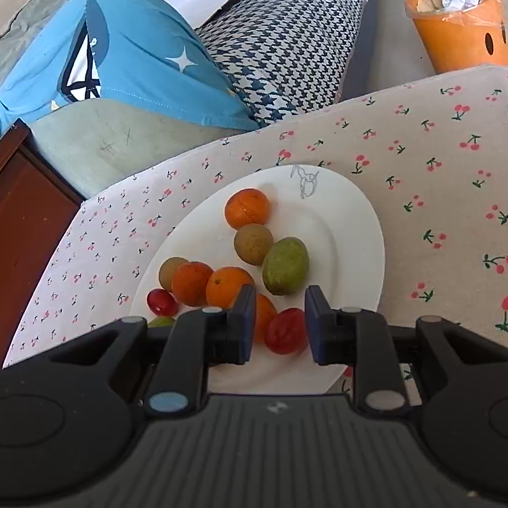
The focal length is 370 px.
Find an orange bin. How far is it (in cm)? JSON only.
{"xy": [466, 38], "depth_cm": 52.0}
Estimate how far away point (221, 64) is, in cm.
41.0
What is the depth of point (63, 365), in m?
0.06
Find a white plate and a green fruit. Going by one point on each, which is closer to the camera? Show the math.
White plate: pixel (318, 206), depth ≈ 24.3 cm
Green fruit: pixel (285, 268), depth ≈ 20.4 cm
Compare the depths: 20.4 < 24.3
Closer: green fruit
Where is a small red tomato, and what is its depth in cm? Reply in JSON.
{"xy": [285, 335], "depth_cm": 18.2}
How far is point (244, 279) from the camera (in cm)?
22.0
